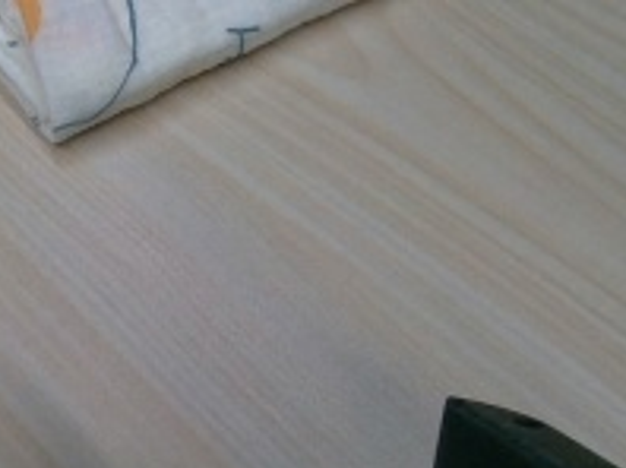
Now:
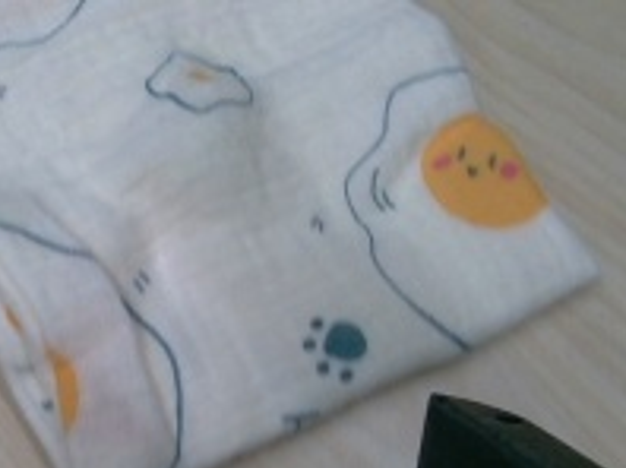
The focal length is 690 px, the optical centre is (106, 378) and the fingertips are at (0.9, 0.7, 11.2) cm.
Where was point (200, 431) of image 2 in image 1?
[153, 39]
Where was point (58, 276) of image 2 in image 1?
out of view
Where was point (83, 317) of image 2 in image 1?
out of view
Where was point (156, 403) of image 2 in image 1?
[111, 14]
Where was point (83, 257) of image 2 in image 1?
out of view
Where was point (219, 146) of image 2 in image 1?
out of view
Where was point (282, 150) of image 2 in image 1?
out of view
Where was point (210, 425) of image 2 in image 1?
[161, 34]
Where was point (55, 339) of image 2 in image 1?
out of view
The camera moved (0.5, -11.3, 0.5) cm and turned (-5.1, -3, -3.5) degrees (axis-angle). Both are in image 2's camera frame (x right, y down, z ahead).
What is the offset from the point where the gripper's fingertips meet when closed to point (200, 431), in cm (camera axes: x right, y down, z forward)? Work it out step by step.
In image 1: (153, 39)
Lens distortion: small
Corrected for the turn = (153, 39) rotated by (5.1, 3, 3.5) degrees = (217, -38)
Disparity in y = -38 - 431 = -469 px
Pixels from centre = -38 - 378 = -416 px
Depth = (focal length * move down - pixels from centre * move ahead) / disparity = (690 * (-11.3) - (-416) * 0.5) / (-469) = (-7797 - (-208)) / (-469) = -7589 / (-469) = 16.2 cm
Right of the camera = (x - centre x) * depth / focal length = (200 - 106) * 16.2 / 690 = 2.2 cm
Down from the camera = (y - centre y) * depth / focal length = (431 - 378) * 16.2 / 690 = 1.2 cm
Offset = (right, down, depth) - fingertips = (2.2, 1.2, 16.2) - (0.9, 0.7, 11.2) = (1.3, 0.5, 5.0) cm
If I closed now, would that point be between the fingertips? no
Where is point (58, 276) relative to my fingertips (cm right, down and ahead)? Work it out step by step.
In image 1: out of view, so can't triangulate
Estimated depth ≈ 16.4 cm
Right of the camera = (x - centre x) * depth / focal length = (58 - 106) * 16.4 / 690 = -1.1 cm
Down from the camera = (y - centre y) * depth / focal length = (276 - 378) * 16.4 / 690 = -2.4 cm
Offset = (right, down, depth) - fingertips = (-1.1, -2.4, 16.4) - (0.9, 0.7, 11.2) = (-2.0, -3.1, 5.2) cm
If I closed now, would that point be between the fingertips? no
